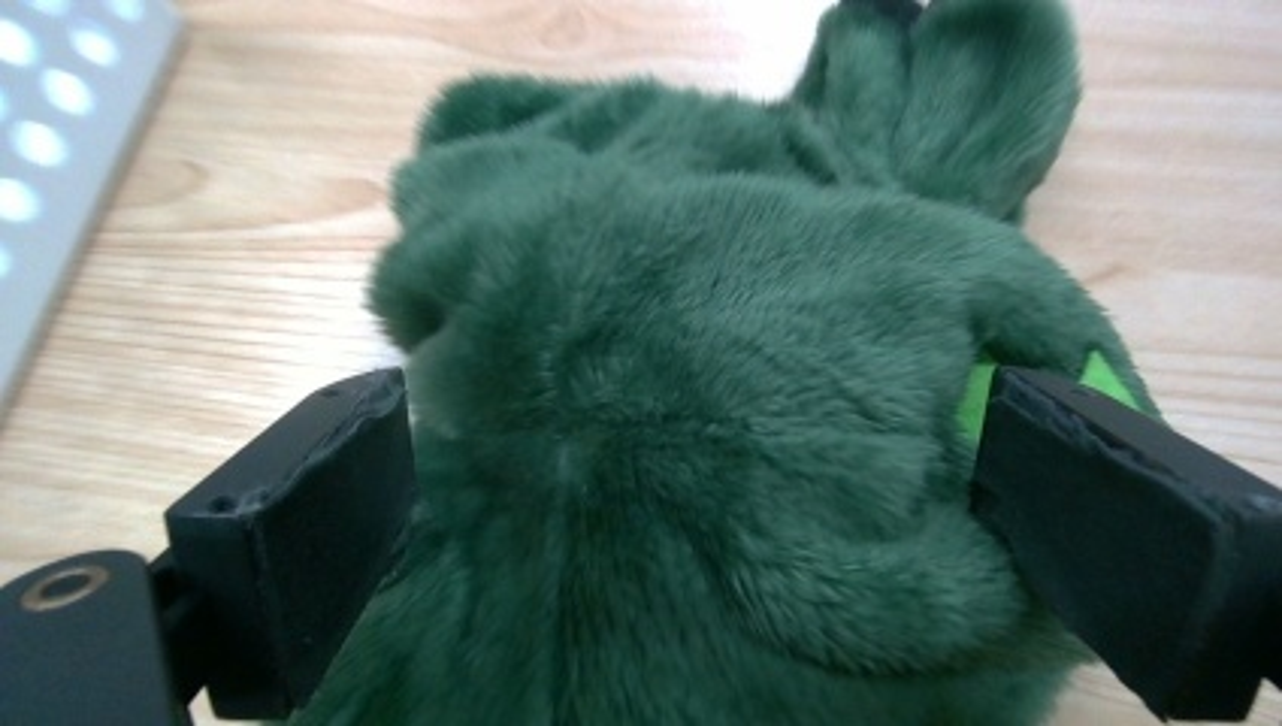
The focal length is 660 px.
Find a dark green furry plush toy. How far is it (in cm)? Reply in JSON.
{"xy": [706, 285], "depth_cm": 8.5}
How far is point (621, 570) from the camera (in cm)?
8.0
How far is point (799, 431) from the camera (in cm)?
7.9
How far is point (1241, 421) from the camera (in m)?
0.143
